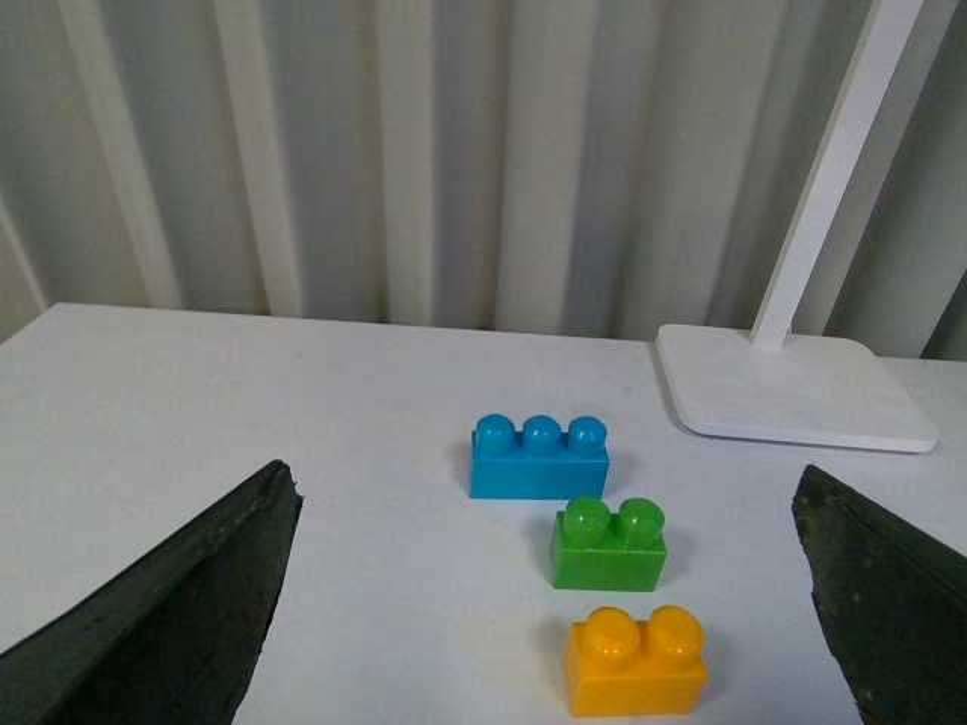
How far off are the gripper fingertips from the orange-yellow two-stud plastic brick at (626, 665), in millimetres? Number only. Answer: 229
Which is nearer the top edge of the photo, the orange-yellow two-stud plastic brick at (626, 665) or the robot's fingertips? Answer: the robot's fingertips
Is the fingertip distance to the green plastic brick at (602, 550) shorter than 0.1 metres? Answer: no
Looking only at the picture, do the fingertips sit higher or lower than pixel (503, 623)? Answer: higher
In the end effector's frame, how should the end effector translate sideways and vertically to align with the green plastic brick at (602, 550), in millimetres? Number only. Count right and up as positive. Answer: (60, -202)
